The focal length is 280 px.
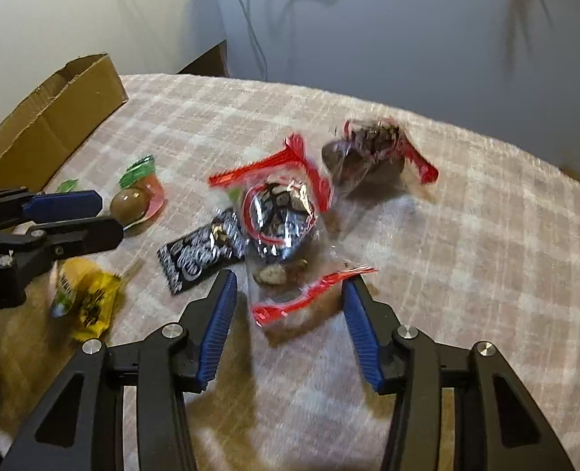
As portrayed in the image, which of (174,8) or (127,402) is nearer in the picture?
(127,402)

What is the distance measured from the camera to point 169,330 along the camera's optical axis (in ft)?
0.251

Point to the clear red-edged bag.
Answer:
(280, 221)

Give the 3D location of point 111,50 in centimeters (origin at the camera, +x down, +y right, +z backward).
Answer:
(-34.5, -34.7, -36.4)

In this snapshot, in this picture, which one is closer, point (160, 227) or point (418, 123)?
point (160, 227)

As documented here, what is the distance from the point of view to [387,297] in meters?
0.125

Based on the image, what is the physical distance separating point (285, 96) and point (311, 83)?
0.521 meters

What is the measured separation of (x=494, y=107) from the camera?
0.446m

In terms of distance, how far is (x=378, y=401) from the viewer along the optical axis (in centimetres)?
10.1

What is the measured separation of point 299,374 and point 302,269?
4.8 centimetres

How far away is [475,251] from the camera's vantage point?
0.422ft

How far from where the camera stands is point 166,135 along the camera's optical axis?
0.673 feet

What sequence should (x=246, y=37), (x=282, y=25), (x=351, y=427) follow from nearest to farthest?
1. (x=351, y=427)
2. (x=282, y=25)
3. (x=246, y=37)

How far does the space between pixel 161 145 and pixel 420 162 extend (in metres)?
0.190

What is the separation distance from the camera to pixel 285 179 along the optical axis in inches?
5.14

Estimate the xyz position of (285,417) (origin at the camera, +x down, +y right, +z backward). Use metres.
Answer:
(0.080, -0.002, -0.103)

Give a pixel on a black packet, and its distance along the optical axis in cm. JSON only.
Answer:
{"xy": [199, 257], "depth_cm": 13.6}

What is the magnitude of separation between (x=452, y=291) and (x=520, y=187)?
4.00 inches

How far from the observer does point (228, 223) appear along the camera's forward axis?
146mm
